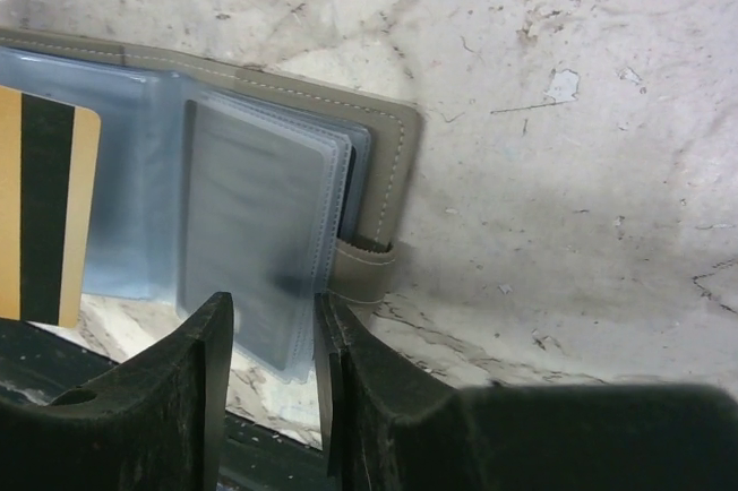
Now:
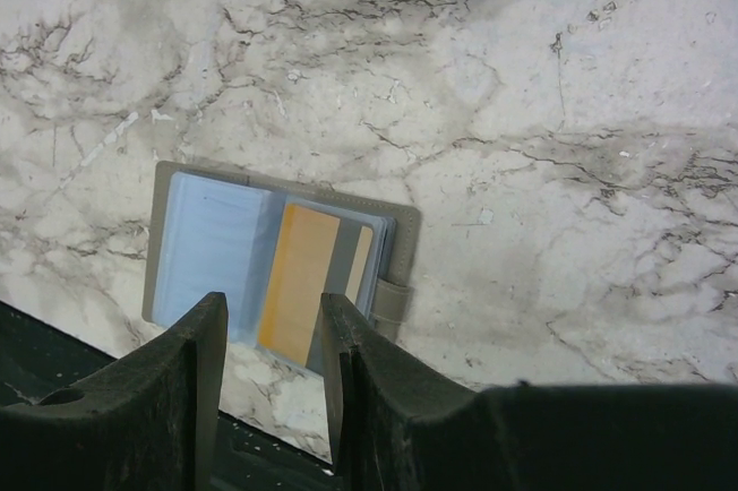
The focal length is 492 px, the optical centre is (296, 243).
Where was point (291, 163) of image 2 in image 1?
[190, 42]
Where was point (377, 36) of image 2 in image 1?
out of view
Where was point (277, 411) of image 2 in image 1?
[267, 401]
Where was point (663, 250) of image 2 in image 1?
out of view
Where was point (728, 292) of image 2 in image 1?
out of view
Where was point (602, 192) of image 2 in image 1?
out of view
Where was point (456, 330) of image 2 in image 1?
[515, 296]
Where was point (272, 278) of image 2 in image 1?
[204, 243]
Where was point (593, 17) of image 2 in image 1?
out of view
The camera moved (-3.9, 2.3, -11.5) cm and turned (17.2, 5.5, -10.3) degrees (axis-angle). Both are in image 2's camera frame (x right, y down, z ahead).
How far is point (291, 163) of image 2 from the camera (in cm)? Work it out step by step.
Same point in image 1: (190, 42)
Lens distortion: small
With the camera's turn undone = (190, 42) rotated by (-17.2, -5.5, 10.3) degrees = (173, 178)
Shift in x = 173 − 291 = -118 px
Pixels from centre = 173 − 296 = -123 px
Depth = (focal length × move right − pixels from centre × move ahead) ÷ shift = (492 × (-3.9) − (-123) × (-11.5)) ÷ (-118) = (-1918.8 − 1414.5) ÷ (-118) = -3333.3 ÷ (-118) = 28.2 cm
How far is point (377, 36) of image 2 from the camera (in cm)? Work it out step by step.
Same point in image 1: out of view, so can't triangulate
Estimated depth ≈ 25.6 cm
